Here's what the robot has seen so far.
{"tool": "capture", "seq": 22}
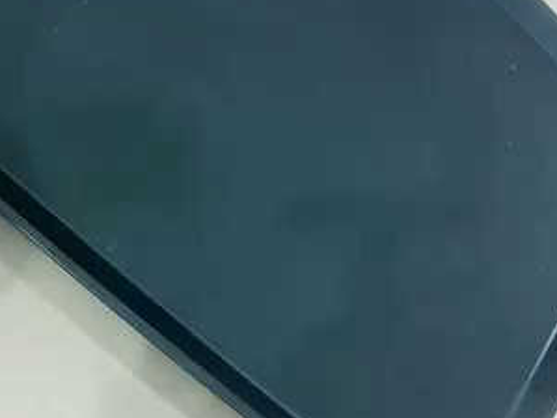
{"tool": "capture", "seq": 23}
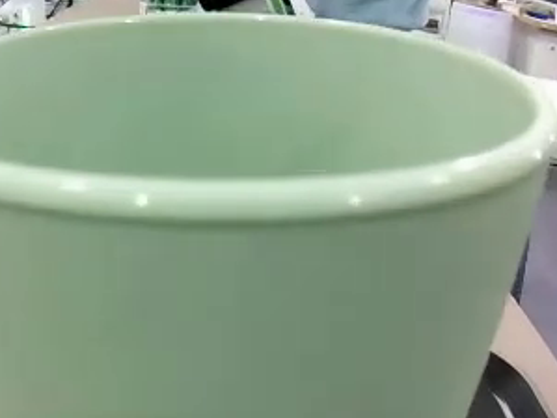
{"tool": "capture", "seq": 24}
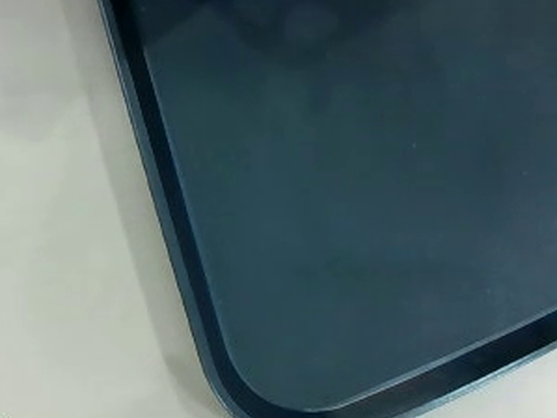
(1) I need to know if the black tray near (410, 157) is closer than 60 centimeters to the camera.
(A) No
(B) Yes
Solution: B
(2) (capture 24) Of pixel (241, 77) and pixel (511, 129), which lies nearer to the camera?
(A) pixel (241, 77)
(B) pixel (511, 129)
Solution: A
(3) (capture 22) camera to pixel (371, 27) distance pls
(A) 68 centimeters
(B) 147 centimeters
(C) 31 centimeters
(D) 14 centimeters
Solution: C
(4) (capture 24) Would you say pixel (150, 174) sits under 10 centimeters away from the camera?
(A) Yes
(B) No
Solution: B
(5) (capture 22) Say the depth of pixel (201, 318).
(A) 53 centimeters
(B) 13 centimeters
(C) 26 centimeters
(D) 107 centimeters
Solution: C
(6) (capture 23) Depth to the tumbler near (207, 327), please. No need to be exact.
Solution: 5 centimeters.
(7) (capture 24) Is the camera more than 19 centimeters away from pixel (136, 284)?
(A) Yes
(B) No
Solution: A
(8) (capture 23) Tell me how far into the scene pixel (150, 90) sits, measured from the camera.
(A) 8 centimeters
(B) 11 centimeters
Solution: B
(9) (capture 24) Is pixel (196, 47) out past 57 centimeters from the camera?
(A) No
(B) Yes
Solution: A
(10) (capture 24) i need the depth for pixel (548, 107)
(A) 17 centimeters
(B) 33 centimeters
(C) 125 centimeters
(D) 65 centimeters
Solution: B
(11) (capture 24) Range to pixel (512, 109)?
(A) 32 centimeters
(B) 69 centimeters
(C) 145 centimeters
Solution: A
